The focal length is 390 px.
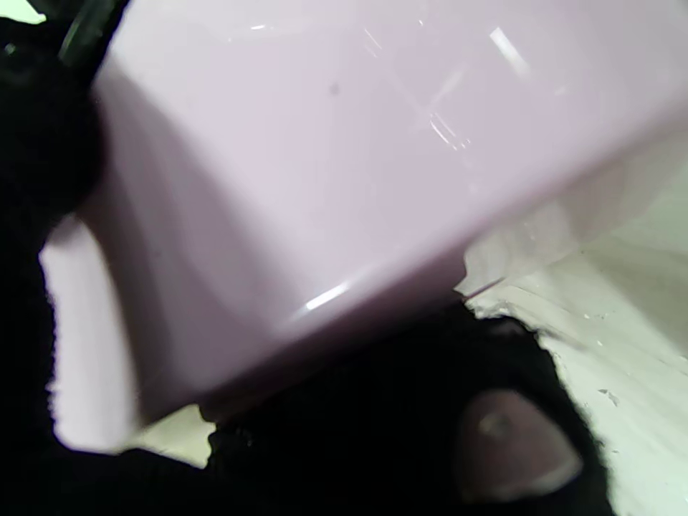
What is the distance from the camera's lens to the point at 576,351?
239mm

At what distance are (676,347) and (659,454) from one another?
6.3 cm

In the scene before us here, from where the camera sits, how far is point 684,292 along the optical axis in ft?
0.51

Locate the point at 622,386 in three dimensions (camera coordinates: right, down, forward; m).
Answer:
(0.147, 0.068, 0.205)

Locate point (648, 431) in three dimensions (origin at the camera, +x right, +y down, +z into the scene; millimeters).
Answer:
(152, 87, 192)

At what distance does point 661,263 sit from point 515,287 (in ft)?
0.45

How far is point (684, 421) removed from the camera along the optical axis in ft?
0.56

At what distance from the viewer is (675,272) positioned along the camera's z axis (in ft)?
0.52

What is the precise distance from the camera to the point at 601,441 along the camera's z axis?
0.23 metres

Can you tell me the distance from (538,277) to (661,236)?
0.10 metres

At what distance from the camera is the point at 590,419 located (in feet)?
0.79

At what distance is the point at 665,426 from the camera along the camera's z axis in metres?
0.18

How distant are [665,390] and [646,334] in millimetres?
26

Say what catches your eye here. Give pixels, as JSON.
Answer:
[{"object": "pink box", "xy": [355, 165]}]

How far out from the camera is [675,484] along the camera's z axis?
18.2 cm
